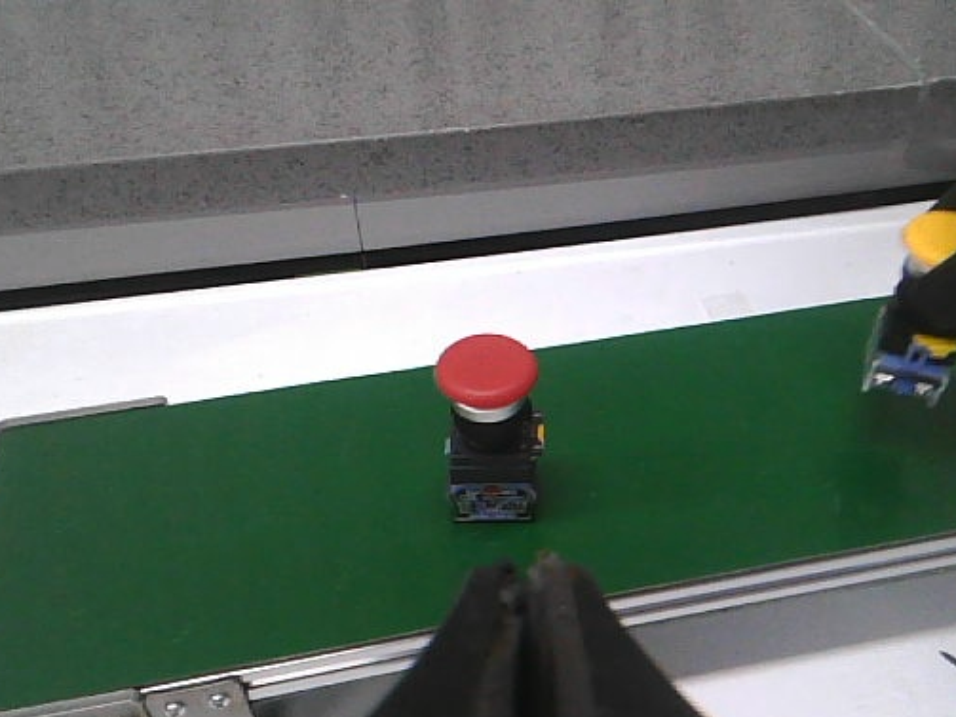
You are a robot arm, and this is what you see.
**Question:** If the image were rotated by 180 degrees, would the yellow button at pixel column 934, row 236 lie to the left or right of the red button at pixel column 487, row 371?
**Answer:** Left

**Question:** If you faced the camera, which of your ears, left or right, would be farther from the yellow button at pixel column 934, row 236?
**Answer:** Right

